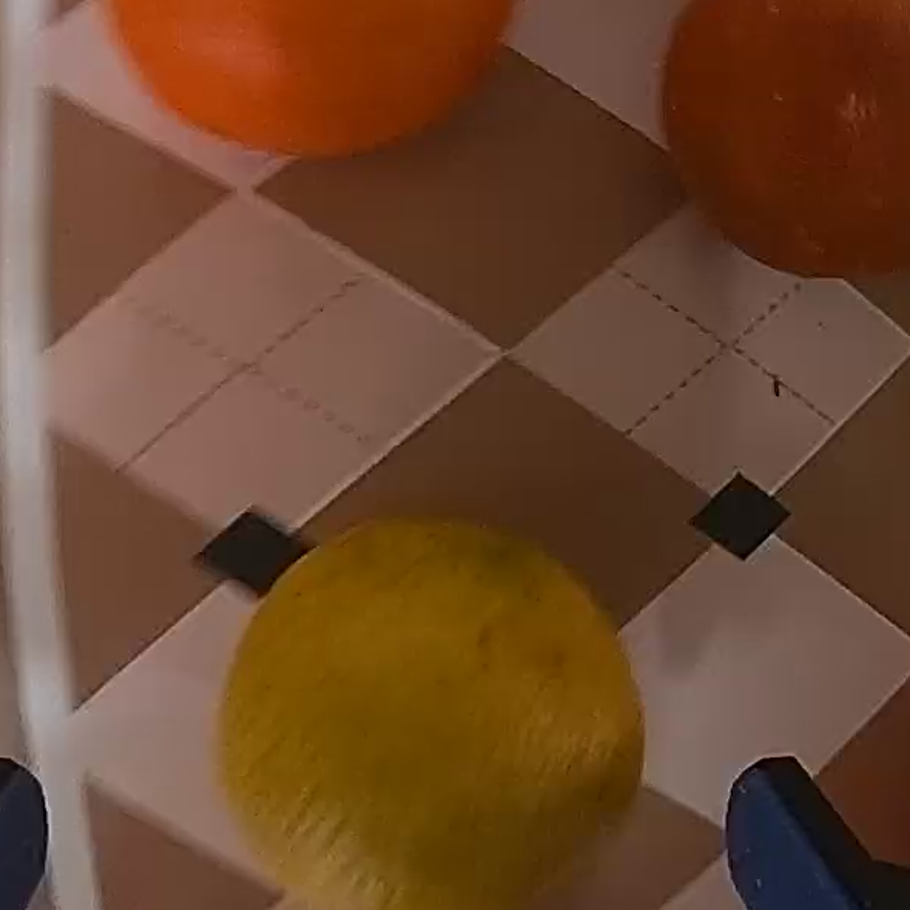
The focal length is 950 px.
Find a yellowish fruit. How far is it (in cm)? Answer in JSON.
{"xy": [431, 710], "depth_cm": 11.0}
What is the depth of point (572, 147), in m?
0.155
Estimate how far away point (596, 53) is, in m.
0.154
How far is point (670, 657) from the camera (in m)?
0.158
